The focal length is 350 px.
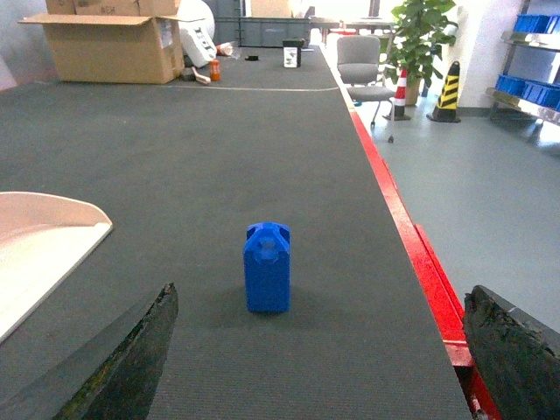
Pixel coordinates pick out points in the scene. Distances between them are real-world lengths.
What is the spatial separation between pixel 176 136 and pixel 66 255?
521 millimetres

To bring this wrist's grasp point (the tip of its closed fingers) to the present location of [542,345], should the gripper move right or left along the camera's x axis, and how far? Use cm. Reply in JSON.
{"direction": "right", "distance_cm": 4.6}

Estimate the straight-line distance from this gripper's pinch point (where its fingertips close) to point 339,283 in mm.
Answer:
327

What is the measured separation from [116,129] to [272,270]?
31.37 inches

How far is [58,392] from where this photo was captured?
0.204ft

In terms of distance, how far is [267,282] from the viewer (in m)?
0.35

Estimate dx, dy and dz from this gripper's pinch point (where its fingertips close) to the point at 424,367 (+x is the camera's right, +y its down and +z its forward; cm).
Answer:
(11.8, 11.7, 21.9)

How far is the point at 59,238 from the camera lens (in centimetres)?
48.6

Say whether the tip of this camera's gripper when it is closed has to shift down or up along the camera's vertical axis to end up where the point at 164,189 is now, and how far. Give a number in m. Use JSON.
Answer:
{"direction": "up", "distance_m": 0.072}

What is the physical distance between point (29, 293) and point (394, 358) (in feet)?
1.29

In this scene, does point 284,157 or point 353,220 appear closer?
point 353,220

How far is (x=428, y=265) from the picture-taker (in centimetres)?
44.3

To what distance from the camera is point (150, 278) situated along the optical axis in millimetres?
424

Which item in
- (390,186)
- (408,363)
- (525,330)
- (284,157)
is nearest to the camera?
(525,330)

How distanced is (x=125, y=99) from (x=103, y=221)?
0.90 metres

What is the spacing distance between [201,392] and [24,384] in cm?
15.3

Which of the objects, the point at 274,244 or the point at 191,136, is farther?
the point at 191,136

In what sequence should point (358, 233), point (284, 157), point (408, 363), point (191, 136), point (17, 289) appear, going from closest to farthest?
point (408, 363), point (17, 289), point (358, 233), point (284, 157), point (191, 136)

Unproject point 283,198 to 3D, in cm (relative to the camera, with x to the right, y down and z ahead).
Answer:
(-0.5, -3.2, 61.4)

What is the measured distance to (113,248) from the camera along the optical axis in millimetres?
478

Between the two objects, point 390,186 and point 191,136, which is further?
point 191,136

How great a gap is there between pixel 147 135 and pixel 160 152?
0.14 metres

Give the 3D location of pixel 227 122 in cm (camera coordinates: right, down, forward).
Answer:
(-17.2, -27.3, 101.4)

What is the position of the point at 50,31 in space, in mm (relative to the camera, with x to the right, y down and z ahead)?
(-949, -746, 1401)

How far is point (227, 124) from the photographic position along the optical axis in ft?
3.27

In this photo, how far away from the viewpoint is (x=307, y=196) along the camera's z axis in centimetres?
62.2

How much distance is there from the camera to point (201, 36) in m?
1.97
